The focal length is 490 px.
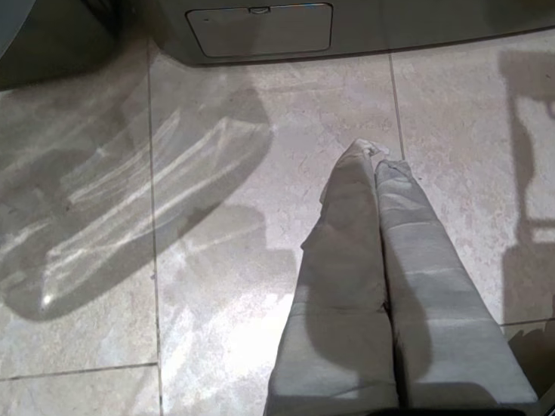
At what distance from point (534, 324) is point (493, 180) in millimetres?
190

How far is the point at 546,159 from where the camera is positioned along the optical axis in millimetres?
625

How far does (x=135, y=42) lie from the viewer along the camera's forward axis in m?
0.692

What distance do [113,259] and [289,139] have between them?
27.1 cm

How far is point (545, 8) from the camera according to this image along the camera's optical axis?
23.03 inches

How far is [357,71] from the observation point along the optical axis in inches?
26.18

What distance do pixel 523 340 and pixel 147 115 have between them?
1.862 ft

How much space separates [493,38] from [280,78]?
0.300 meters

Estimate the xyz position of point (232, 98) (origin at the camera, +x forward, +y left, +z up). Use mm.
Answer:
(671, 58, 149)

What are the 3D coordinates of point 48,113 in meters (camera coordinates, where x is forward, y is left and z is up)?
(0.684, 0.301, 0.126)

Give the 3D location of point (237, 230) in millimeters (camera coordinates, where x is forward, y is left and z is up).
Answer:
(641, 49, -28)

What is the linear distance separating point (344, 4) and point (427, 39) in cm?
15.4

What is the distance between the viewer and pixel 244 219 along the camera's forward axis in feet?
2.110

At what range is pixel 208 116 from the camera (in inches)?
26.34

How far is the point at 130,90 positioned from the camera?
0.682m

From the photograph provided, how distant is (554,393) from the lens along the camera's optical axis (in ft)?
1.324

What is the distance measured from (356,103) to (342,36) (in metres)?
0.094

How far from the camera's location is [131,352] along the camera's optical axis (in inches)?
24.63
